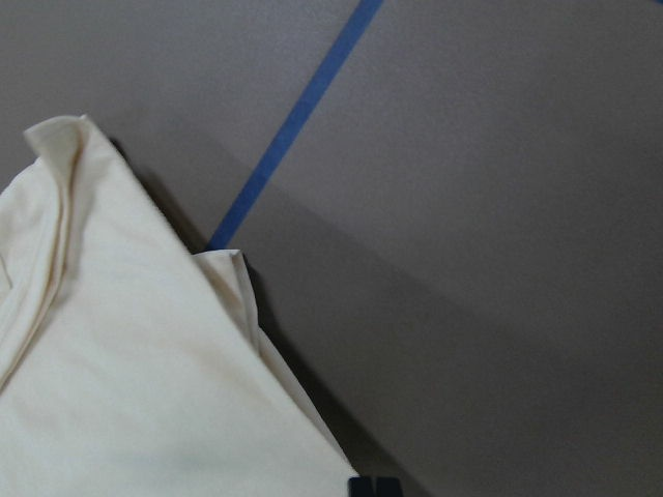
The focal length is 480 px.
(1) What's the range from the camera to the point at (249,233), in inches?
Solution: 9.4 in.
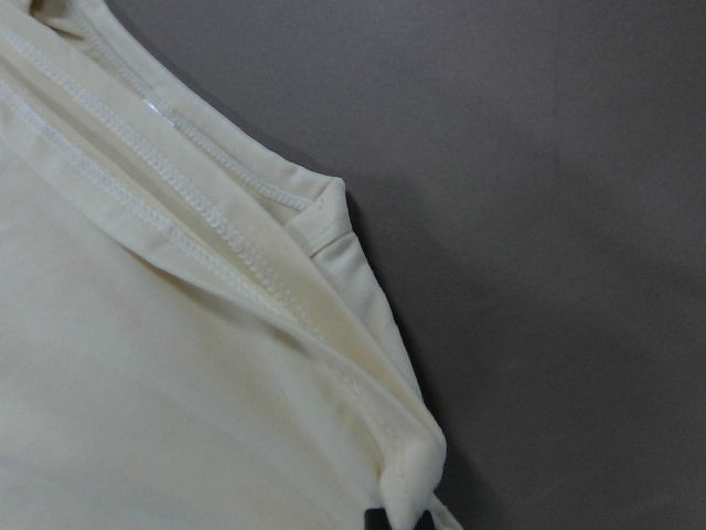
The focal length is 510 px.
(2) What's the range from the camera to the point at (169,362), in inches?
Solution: 8.4 in.
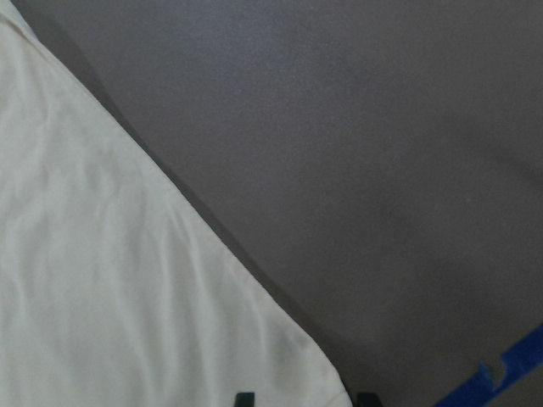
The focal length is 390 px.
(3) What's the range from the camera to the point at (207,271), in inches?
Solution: 7.1 in.
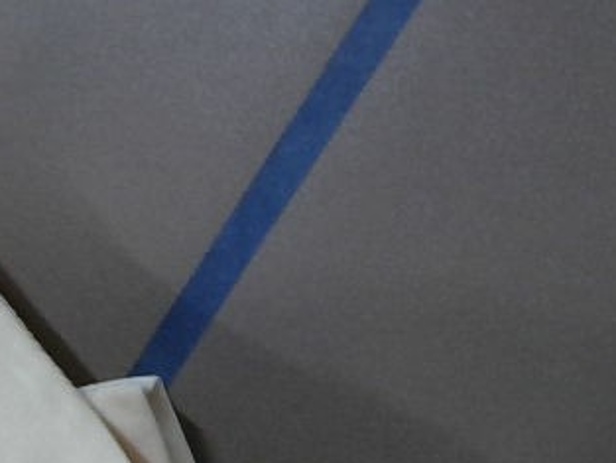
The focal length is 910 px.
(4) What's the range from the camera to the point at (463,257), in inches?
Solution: 7.0 in.
